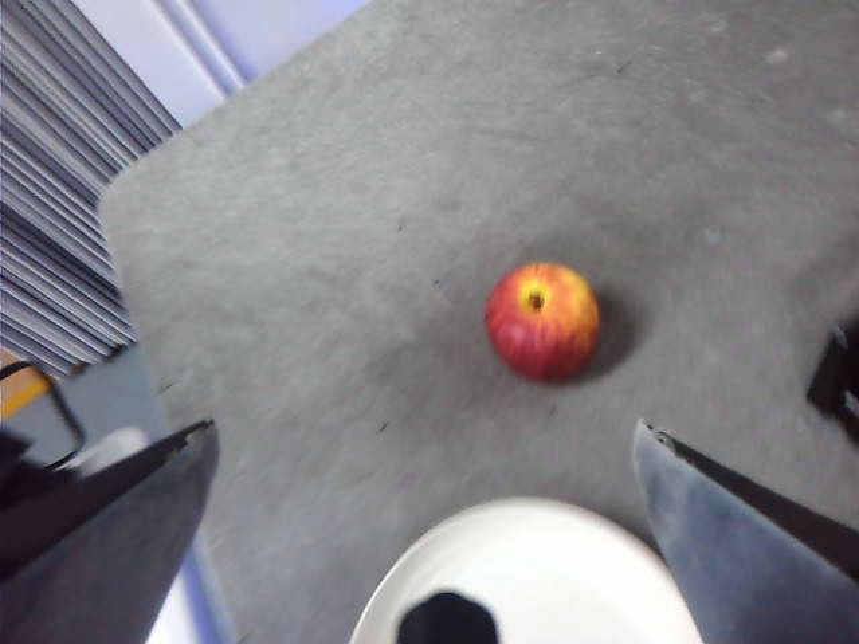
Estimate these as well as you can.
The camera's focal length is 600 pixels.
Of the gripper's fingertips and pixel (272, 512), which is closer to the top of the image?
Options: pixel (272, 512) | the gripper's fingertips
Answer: the gripper's fingertips
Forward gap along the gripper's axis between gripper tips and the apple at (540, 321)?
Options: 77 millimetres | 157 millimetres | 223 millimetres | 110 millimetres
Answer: 223 millimetres
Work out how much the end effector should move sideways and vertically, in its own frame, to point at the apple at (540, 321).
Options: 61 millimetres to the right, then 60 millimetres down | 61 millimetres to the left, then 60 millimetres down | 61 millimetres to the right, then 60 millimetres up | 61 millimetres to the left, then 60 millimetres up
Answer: 61 millimetres to the right, then 60 millimetres down
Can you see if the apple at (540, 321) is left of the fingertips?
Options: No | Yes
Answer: No
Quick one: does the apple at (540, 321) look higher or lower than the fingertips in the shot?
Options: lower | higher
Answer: higher
